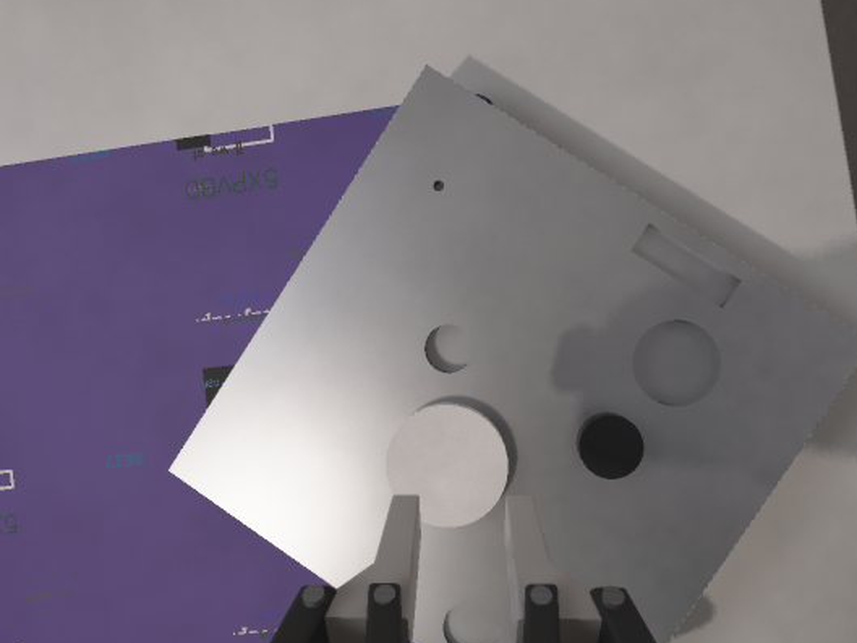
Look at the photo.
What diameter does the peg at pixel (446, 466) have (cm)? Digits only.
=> 5
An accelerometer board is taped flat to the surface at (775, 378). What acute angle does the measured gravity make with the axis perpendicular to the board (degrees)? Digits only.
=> 0
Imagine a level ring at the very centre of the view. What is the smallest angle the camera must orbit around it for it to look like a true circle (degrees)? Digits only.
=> 7
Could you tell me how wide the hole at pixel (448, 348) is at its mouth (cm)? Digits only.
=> 2
